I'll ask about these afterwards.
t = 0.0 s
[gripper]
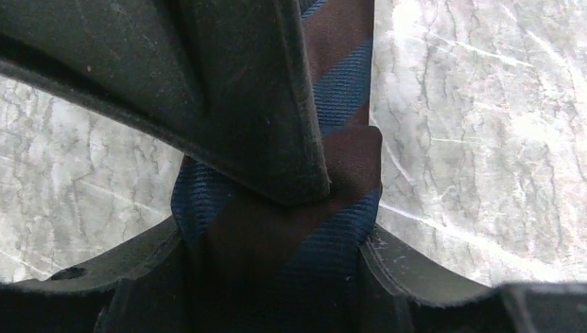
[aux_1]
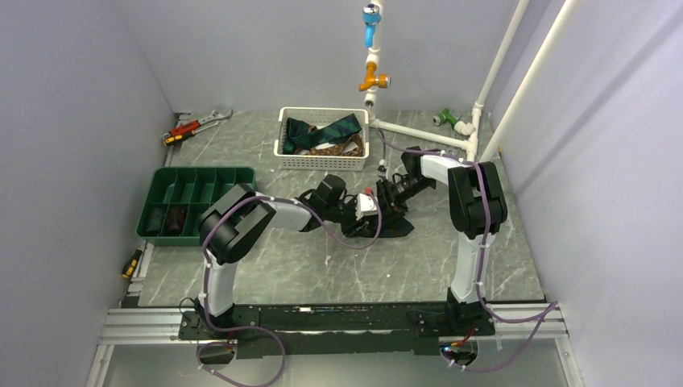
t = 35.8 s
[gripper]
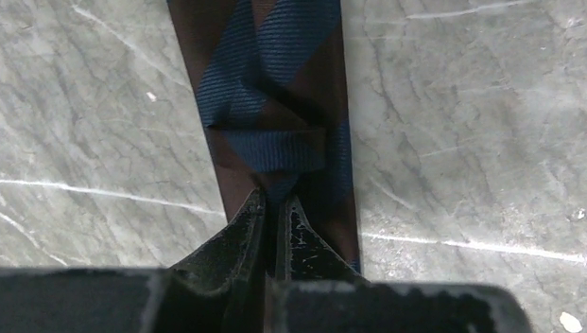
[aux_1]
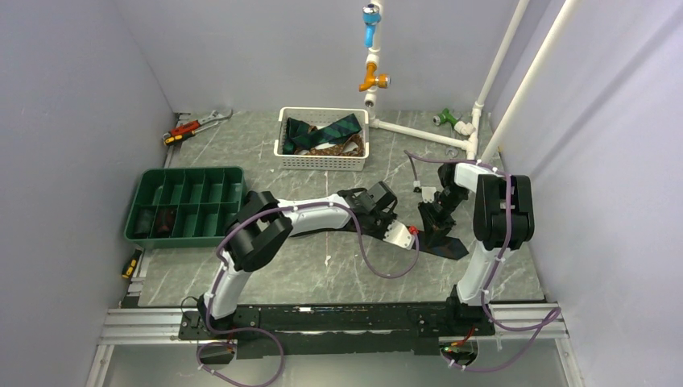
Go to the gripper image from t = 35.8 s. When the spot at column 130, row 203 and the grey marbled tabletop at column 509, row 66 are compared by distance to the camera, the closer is the grey marbled tabletop at column 509, row 66.
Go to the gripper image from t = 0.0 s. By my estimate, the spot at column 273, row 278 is 11.0 cm from the camera.
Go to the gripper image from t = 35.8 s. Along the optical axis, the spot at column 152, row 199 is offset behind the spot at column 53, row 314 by 15.4 cm.
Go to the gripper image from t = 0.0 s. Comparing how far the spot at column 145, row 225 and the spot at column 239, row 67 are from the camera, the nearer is the spot at column 239, row 67.
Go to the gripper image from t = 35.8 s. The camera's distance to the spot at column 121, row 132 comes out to 17.7 cm.
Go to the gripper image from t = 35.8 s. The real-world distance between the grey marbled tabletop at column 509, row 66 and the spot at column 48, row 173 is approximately 21.0 cm.
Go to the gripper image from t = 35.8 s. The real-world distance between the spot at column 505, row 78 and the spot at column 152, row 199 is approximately 14.9 cm.
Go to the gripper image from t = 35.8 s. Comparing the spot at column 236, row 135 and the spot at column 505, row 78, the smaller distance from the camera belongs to the spot at column 505, row 78.
